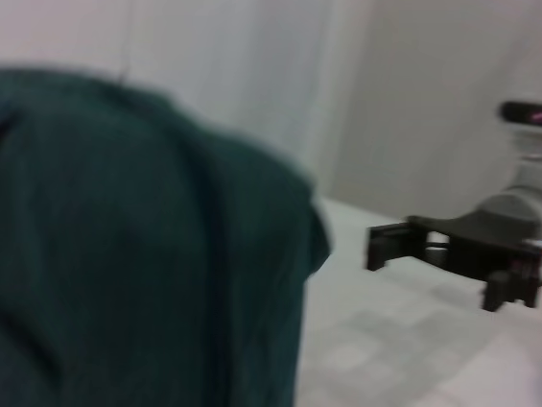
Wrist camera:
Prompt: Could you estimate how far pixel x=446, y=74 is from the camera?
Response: ~143.6 cm

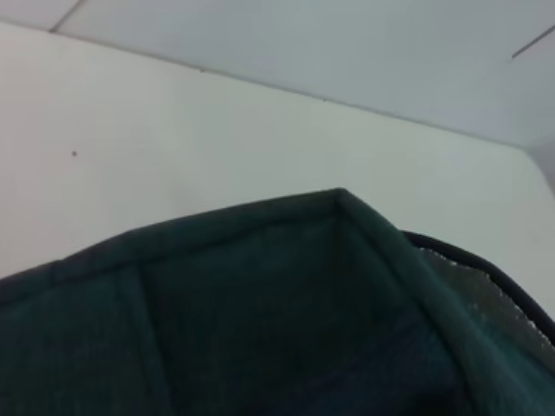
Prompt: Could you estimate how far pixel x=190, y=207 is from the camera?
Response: ~51.6 cm

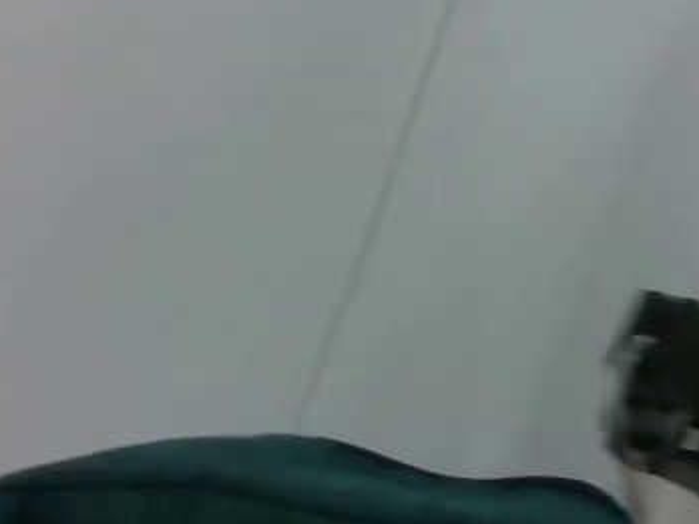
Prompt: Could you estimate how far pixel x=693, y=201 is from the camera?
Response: ~108.0 cm

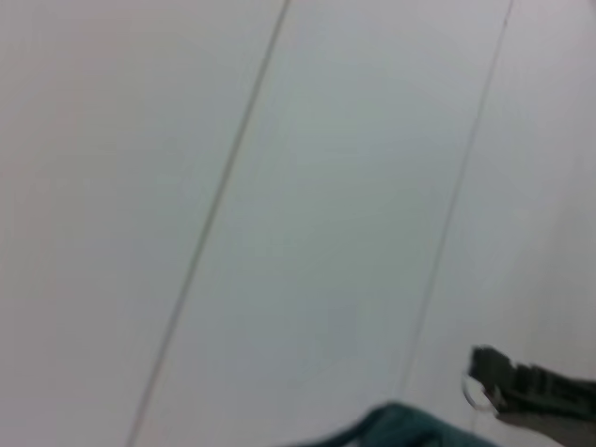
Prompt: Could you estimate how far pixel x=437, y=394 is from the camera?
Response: ~78.3 cm

